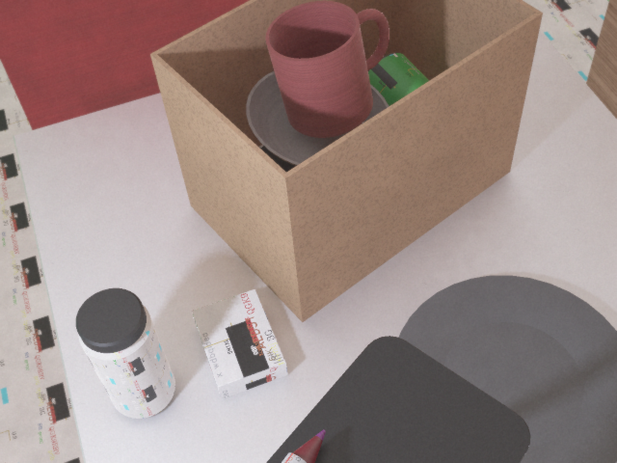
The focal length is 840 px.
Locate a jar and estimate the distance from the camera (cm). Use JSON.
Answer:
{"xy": [125, 352], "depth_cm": 68.7}

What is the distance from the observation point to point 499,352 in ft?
2.62

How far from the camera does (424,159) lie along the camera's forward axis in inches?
31.12

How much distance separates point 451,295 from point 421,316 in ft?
0.13

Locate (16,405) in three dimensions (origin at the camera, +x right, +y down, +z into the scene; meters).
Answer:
(-0.560, 0.334, 1.604)

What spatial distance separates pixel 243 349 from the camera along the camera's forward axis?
0.79 metres

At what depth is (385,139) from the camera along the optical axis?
0.72m

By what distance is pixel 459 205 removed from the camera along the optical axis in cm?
90.7

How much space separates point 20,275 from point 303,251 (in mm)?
1211

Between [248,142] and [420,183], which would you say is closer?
[248,142]

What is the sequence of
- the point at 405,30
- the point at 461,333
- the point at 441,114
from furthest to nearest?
1. the point at 405,30
2. the point at 461,333
3. the point at 441,114

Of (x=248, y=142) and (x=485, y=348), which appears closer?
(x=248, y=142)

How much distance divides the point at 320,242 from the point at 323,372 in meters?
0.13

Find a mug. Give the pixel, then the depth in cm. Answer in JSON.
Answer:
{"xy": [330, 78], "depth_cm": 74.0}

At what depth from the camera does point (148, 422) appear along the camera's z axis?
0.78 metres

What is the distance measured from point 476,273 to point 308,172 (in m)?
0.27

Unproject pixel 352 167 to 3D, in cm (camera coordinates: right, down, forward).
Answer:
(3.8, -5.5, 71.5)

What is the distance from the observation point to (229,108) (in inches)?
34.21

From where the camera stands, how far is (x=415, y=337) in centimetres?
80.3
